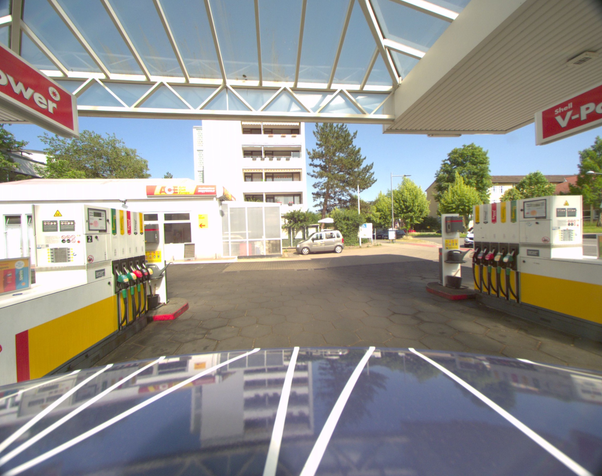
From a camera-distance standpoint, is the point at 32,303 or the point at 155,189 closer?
the point at 32,303

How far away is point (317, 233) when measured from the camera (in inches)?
741

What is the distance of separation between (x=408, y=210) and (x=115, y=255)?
31580 mm

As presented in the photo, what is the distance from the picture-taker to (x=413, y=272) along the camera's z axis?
28.4ft

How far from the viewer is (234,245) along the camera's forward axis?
44.5ft

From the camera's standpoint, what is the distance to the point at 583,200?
119ft

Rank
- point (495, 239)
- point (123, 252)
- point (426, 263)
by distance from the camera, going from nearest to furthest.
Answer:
point (123, 252)
point (495, 239)
point (426, 263)

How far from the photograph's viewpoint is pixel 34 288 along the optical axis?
95.6 inches

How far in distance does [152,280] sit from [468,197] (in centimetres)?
3579

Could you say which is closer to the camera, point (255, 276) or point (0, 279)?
point (0, 279)

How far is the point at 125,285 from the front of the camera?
10.7ft

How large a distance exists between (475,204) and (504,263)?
32912 mm

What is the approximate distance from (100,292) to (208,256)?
10522 mm

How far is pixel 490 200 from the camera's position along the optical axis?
53.0 meters

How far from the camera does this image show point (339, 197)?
3144cm

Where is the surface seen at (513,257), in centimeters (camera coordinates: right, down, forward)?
(348, 32, 373)

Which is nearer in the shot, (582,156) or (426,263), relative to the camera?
(426,263)

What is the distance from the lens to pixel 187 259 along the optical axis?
12.5 meters

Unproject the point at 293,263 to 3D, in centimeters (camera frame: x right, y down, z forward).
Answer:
(-46, 137, 1211)

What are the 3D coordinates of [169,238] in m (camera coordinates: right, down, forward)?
(-10.29, 0.01, 17.15)

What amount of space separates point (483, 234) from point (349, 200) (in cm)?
2813

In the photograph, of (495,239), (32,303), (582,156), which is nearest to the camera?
(32,303)

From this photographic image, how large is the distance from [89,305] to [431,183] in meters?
78.8
